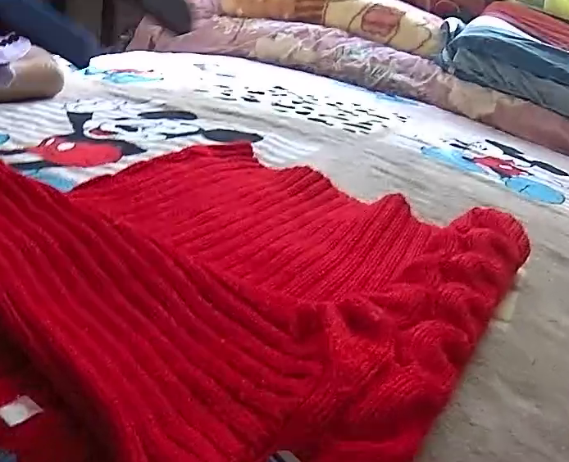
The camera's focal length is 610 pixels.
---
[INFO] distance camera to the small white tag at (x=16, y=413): 154mm.
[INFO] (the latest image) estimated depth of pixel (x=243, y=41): 1454mm.
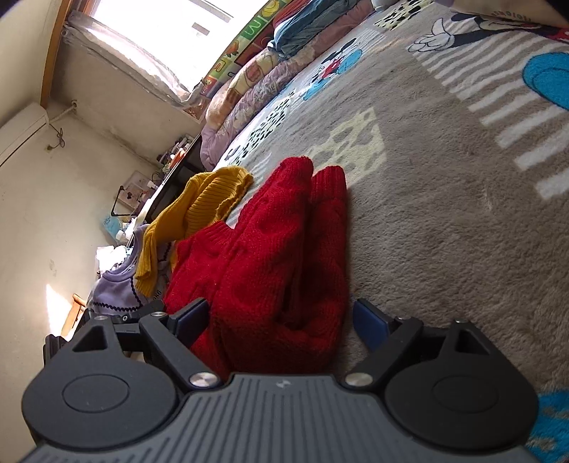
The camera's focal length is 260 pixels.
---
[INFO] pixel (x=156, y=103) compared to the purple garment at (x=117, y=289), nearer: The purple garment at (x=117, y=289).
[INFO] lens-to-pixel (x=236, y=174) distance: 491mm.
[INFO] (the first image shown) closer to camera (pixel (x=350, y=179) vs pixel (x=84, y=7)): Pixel (x=350, y=179).
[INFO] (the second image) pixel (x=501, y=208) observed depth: 96mm.
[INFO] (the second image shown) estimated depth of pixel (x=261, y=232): 157mm.
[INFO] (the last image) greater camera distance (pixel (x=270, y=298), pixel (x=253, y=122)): Pixel (x=253, y=122).
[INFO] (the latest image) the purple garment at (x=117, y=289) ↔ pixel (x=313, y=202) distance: 574mm.
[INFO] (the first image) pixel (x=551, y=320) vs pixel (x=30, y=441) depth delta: 193mm.
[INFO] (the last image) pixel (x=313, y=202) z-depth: 199mm.
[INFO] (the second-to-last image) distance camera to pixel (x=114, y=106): 665mm.
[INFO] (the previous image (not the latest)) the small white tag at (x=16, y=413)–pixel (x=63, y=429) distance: 15mm.
